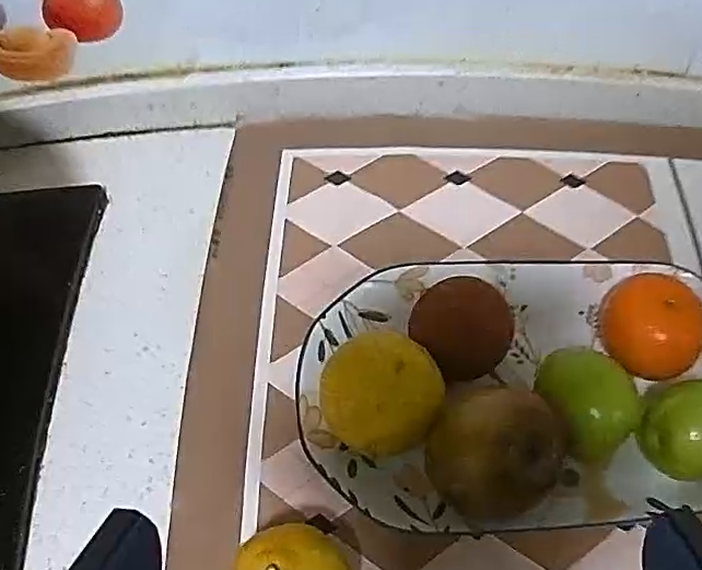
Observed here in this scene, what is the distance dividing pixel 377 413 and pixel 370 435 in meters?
0.012

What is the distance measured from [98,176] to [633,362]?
0.402 m

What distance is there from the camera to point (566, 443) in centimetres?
30.3

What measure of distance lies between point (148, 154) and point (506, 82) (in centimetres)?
27.6

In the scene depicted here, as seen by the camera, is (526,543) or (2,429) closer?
(526,543)

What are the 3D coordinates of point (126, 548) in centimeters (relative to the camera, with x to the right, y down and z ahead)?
(-3.7, 4.2, 9.8)

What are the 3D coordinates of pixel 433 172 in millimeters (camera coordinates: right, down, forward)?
(58, -80, 472)

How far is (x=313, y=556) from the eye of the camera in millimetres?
286

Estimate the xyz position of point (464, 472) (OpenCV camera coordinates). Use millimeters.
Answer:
(51, 85, 293)

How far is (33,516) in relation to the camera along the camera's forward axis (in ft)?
1.151

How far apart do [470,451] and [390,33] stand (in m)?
0.302

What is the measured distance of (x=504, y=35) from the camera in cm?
44.7

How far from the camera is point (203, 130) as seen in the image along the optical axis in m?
0.508

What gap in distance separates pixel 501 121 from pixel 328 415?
0.932 ft

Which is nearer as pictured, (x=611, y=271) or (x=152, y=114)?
(x=611, y=271)

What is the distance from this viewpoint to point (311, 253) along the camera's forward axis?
43.8cm

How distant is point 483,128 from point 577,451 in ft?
0.880

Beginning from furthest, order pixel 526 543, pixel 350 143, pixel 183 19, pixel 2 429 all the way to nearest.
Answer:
pixel 350 143
pixel 183 19
pixel 2 429
pixel 526 543

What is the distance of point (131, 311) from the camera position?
0.423 meters

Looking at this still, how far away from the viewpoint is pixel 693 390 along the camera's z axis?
1.017ft

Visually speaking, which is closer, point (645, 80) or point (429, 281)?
point (429, 281)

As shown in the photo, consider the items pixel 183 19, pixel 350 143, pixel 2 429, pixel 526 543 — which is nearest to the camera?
pixel 526 543

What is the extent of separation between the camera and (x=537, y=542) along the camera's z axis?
1.077 ft
